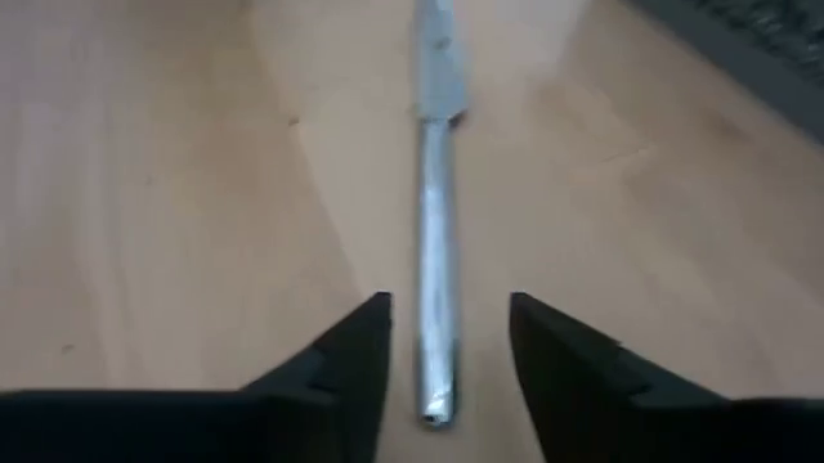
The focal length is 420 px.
Prompt: What is the up/down distance the TCP must travel in the tool frame to align with the slim silver table knife at [442, 88] in m? Just the number. Positive means down.
Response: -0.051

Prompt: Estimate how much forward motion is left before the fingertips come level with the slim silver table knife at [442, 88]. In m, please. Just the number.
Response: 0.107

